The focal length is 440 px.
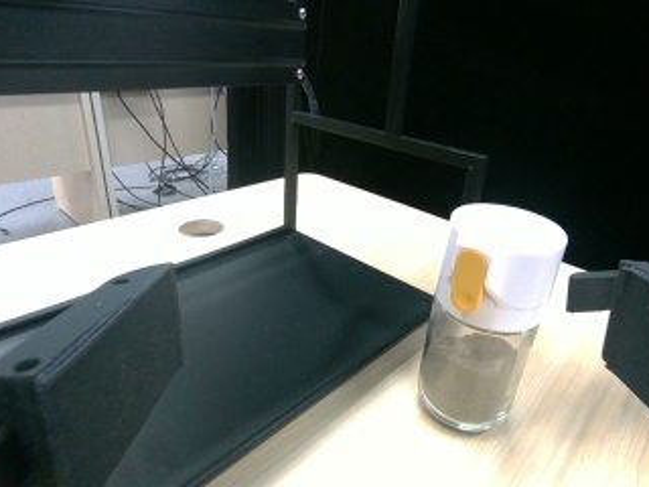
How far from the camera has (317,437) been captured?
0.841 feet

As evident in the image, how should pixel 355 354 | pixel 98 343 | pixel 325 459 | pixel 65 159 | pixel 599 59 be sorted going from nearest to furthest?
pixel 98 343, pixel 325 459, pixel 355 354, pixel 599 59, pixel 65 159

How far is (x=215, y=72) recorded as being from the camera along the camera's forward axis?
1.106ft

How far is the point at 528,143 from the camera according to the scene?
1015mm

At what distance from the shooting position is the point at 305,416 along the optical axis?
0.270 metres

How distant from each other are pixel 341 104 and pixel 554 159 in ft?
2.258

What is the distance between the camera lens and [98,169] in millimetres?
1569

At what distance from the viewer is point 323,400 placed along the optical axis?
0.922 ft

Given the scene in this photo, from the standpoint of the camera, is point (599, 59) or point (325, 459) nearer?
point (325, 459)

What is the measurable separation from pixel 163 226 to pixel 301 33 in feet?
0.851

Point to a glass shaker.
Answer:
[487, 313]

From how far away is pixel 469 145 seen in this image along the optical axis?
1.126 metres

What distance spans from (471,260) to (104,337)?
164 millimetres

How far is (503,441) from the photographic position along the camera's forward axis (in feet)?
0.838

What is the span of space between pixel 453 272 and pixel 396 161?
1089 mm

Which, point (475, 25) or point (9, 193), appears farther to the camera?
point (9, 193)

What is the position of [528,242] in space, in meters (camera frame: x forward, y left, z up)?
(0.201, -0.096, 0.000)

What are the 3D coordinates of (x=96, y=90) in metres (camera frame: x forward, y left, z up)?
(0.291, 0.145, 0.098)
